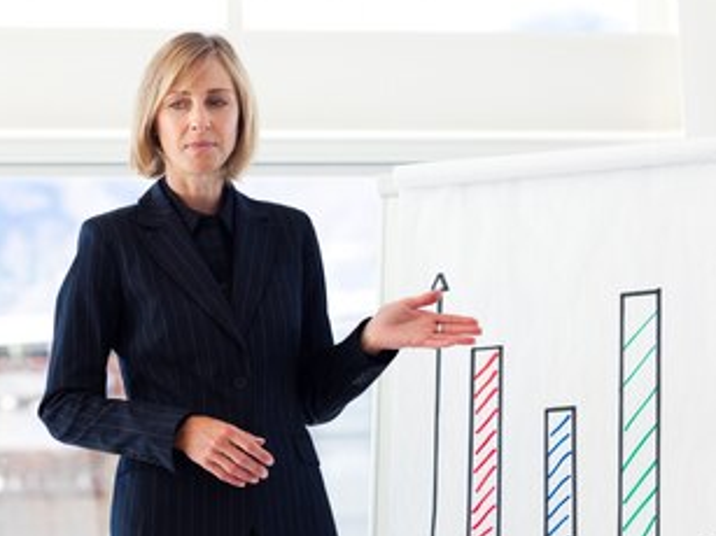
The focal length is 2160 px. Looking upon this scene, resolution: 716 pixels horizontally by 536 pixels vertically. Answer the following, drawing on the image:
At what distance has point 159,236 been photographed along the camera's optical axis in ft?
13.5

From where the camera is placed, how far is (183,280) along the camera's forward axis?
4.07m

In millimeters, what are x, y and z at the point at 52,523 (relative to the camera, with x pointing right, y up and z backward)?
(-878, -735, -6175)

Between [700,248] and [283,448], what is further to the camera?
[700,248]

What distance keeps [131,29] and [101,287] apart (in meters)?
2.12

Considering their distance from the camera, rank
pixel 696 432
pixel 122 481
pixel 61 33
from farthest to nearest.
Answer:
pixel 61 33 → pixel 696 432 → pixel 122 481

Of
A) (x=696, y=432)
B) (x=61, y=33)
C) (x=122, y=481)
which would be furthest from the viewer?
(x=61, y=33)

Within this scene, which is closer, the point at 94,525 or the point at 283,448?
the point at 283,448

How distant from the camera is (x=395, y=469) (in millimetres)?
5120

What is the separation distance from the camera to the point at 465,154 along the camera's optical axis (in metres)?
6.31

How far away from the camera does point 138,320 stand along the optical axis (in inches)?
161

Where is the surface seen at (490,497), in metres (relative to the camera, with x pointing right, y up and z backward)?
(0.30, -0.53, -4.97)

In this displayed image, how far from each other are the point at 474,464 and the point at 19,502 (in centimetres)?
169

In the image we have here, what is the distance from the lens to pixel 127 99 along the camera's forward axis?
239 inches

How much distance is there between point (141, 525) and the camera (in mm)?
3947

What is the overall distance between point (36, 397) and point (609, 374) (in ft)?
6.43

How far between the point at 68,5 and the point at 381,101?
96 cm

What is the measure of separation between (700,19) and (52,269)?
6.81 ft

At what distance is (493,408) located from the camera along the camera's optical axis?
16.6ft

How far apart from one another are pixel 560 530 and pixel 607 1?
2340 mm

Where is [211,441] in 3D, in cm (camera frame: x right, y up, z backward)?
(-26, -31, -381)

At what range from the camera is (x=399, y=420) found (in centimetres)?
516
